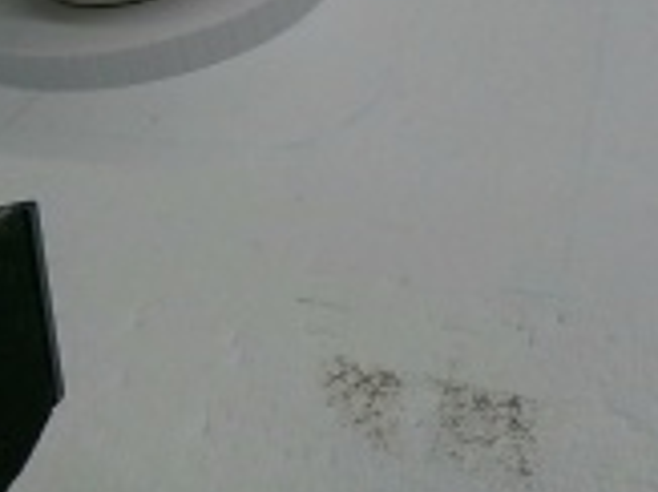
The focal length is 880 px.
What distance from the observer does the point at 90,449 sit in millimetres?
205

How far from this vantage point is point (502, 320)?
216mm

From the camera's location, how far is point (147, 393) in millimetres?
215

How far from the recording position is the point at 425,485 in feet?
0.606

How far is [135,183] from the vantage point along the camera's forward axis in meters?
0.281

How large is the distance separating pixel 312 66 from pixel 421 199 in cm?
9.0

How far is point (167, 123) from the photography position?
0.306 metres

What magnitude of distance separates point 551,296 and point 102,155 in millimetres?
158

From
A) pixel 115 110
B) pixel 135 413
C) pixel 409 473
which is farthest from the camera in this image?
pixel 115 110

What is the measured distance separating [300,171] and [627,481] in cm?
13.8

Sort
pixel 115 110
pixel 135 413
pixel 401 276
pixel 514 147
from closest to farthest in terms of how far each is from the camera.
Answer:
pixel 135 413
pixel 401 276
pixel 514 147
pixel 115 110

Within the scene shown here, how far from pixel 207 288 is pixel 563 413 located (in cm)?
9.9

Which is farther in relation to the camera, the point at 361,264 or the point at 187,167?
the point at 187,167

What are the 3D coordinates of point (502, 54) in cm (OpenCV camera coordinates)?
(6.3, -6.9, 31.0)

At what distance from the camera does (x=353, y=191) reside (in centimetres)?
26.2

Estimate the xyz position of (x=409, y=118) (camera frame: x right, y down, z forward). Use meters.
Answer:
(0.027, -0.042, 0.287)

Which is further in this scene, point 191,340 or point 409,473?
point 191,340

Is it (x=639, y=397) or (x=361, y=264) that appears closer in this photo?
(x=639, y=397)

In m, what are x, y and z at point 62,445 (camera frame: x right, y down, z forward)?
(-0.061, 0.046, 0.206)

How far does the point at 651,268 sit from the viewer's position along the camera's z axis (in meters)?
0.221

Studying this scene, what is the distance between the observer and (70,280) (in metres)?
0.250

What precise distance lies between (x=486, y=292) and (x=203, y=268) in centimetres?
7.8

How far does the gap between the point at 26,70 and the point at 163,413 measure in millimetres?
179
